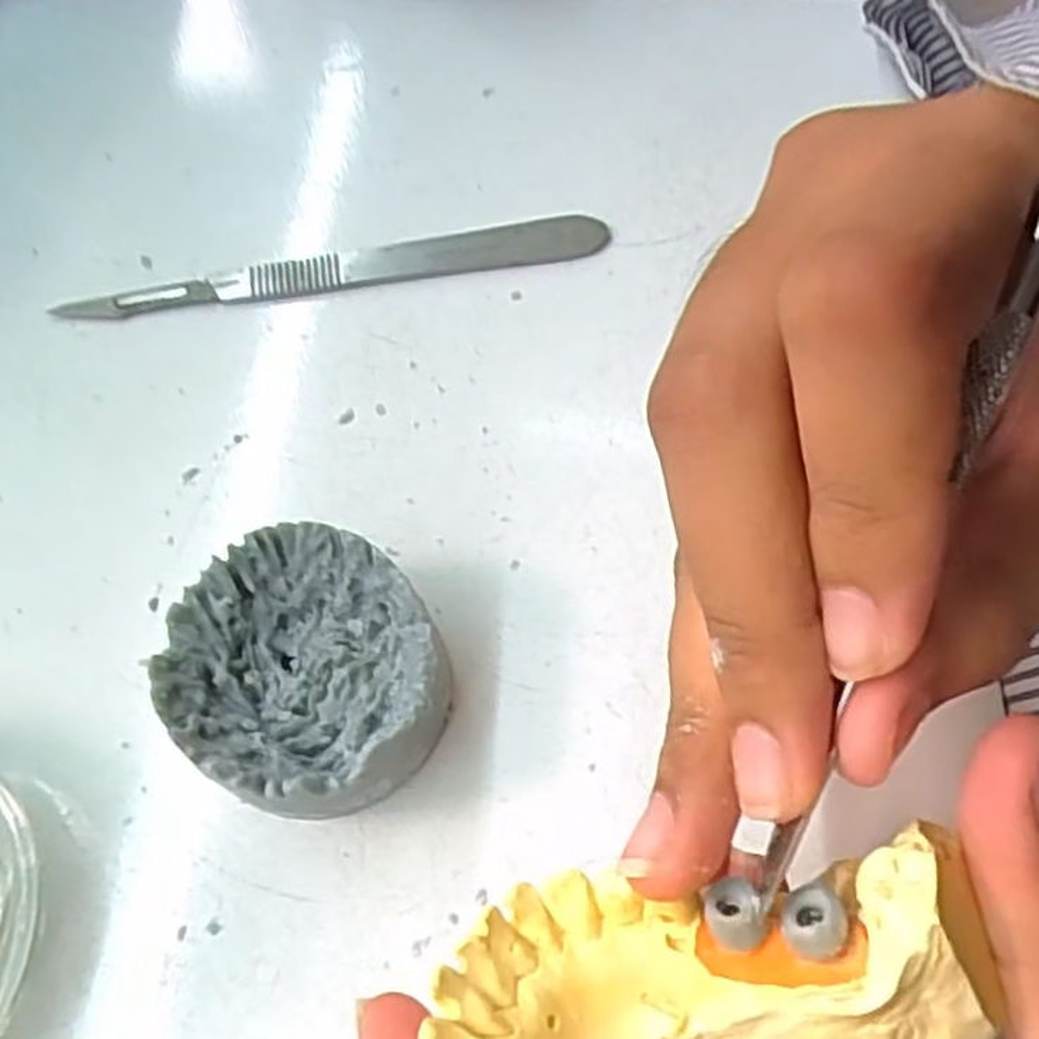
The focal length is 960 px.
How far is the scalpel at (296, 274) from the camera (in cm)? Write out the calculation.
Edge pixels: (53, 317), (610, 227)
Real span ≈ 14.4 cm
Apparent span = √((610 − 53)² + (317 − 227)²) = 564 px
Distance from the camera = focal length × real span / apparent span = 960 × 14.4 / 564 = 24.5 cm
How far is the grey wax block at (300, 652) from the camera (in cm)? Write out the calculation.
Edge pixels: (148, 669), (452, 671)
Real span ≈ 5.9 cm
Apparent span = √((452 − 148)² + (671 − 669)²) = 304 px
Distance from the camera = focal length × real span / apparent span = 960 × 5.9 / 304 = 18.6 cm
